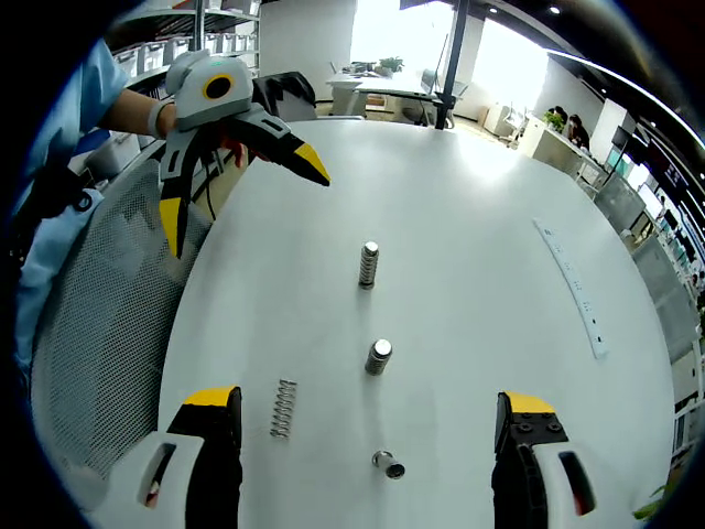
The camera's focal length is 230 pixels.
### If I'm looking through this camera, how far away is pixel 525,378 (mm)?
189 mm

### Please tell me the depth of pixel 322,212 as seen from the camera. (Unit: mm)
309 mm

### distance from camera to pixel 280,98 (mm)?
758 mm

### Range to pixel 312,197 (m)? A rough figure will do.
0.33 m

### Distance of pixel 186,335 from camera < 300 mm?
Yes

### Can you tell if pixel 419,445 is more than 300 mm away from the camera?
No

